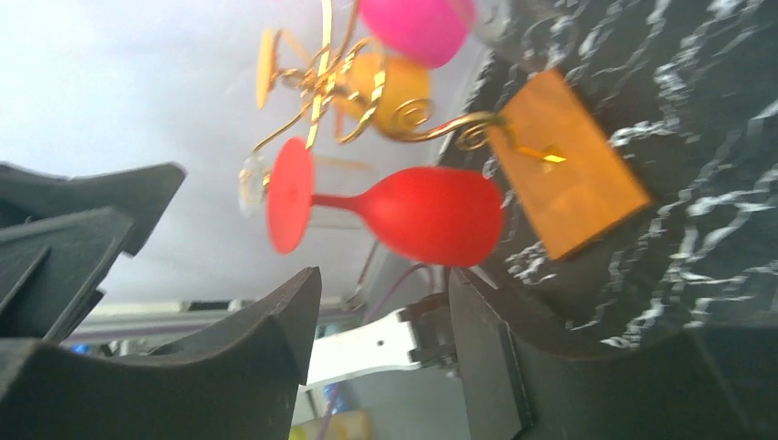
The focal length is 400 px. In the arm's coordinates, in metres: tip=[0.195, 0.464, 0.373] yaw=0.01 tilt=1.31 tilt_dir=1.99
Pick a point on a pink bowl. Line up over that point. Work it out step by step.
Pink bowl: pixel (419, 27)
Where the gripper would land: (721, 291)
Gap right in the image ≈ -0.116 m
Gap up in the image ≈ 0.239 m
Image right, in the arm's axes = (cos(yaw), sin(yaw)) = (cos(0.01), sin(0.01)) = (1.000, 0.010)
Image up, in the arm's axes = (-sin(yaw), cos(yaw)) = (-0.010, 1.000)
Move = gap right * image right + gap up * image up = -0.116 * (1.000, 0.010) + 0.239 * (-0.010, 1.000) = (-0.118, 0.238) m
New position = tip + move = (0.195, 0.464) + (-0.118, 0.238) = (0.077, 0.702) m
Distance to move = sqrt((-0.118)^2 + 0.238^2) = 0.266 m
Lined up to begin with (within 0.02 m)? 0.266 >= 0.02, so no
